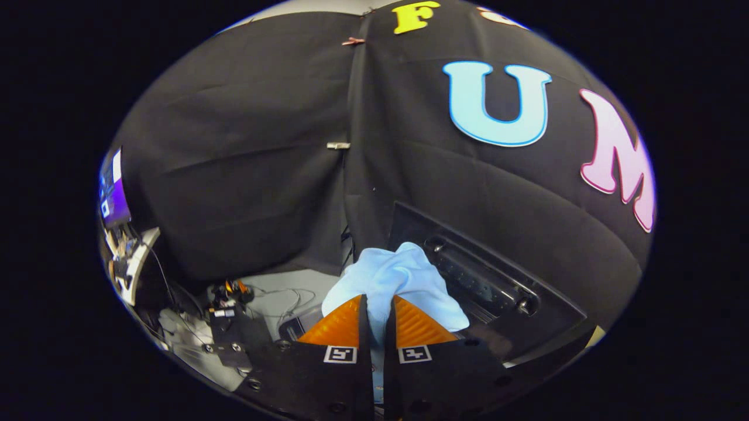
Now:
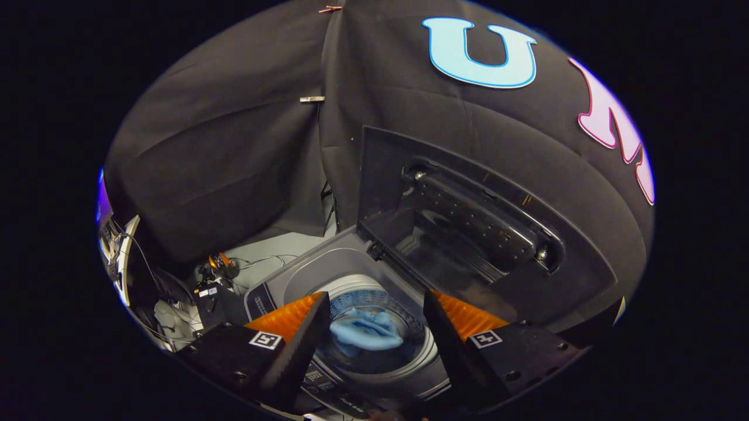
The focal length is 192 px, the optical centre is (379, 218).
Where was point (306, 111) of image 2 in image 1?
[332, 157]
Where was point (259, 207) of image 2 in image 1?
[281, 243]
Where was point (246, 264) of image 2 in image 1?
[261, 292]
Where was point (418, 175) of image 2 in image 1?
[436, 248]
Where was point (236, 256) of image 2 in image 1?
[252, 284]
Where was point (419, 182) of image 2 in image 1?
[437, 254]
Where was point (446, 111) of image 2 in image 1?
[462, 171]
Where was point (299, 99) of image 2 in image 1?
[327, 145]
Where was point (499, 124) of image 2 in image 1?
[508, 183]
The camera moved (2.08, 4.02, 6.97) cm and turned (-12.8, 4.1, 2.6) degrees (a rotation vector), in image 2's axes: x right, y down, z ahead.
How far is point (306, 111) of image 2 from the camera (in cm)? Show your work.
In image 1: (332, 157)
Lens distortion: too large to triangulate
Depth ≈ 63.2 cm
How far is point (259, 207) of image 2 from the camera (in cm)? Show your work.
In image 1: (281, 243)
Lens distortion: too large to triangulate
Depth ≈ 93.1 cm
